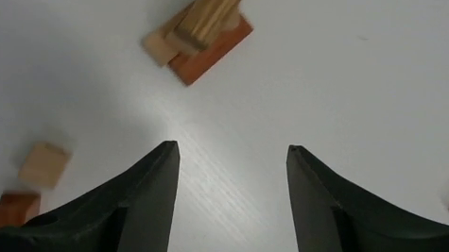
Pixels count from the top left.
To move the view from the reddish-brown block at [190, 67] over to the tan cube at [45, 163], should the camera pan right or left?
left

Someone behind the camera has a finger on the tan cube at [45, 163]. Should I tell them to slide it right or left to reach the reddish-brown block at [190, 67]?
right

